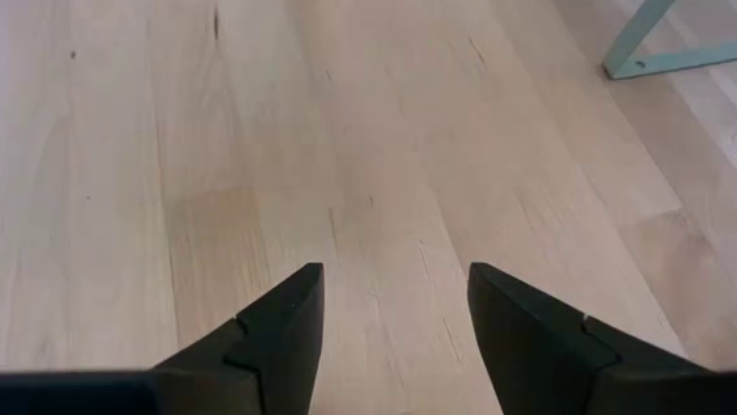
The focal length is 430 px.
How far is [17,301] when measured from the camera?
194mm

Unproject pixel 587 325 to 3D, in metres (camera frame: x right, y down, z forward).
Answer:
(0.038, 0.020, 0.073)

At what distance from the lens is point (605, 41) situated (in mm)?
302

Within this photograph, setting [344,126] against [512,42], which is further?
[512,42]

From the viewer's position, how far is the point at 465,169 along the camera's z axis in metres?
0.246

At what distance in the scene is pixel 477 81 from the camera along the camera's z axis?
0.904 feet

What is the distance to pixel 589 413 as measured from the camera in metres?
0.061

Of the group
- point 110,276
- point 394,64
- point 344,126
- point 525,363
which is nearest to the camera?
point 525,363

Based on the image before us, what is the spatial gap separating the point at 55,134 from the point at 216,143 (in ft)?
0.293

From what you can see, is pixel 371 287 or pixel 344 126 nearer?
pixel 371 287

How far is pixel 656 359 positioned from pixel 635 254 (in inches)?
7.72

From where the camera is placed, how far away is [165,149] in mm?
235

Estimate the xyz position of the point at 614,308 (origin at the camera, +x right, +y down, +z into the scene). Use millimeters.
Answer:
(125, 51, 216)

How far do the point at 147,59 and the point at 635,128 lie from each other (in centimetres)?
30.9

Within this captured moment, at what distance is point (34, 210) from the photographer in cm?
21.3

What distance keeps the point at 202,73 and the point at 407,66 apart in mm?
129

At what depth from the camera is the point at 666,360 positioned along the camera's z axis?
6.3cm

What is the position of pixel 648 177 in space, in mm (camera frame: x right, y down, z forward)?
(167, -18, 254)

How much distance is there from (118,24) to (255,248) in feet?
0.605

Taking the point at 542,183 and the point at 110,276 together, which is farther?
the point at 542,183

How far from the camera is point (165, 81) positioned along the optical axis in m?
0.255

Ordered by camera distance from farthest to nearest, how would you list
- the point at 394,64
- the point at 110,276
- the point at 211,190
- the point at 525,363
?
the point at 394,64 → the point at 211,190 → the point at 110,276 → the point at 525,363

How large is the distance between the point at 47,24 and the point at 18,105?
0.065 meters
